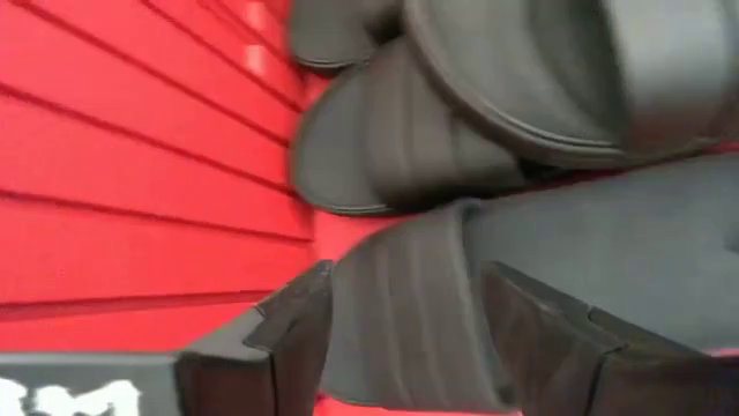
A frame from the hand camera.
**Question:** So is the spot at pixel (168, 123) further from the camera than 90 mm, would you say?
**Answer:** Yep.

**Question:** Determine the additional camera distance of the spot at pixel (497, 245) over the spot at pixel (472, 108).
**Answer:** 31 mm.

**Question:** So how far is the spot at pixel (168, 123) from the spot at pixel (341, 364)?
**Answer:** 153 mm.

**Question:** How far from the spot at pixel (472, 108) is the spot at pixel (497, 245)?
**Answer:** 70 mm.

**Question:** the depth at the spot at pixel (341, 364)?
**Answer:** 212 mm.

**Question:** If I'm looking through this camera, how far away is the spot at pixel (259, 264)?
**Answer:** 201 mm.

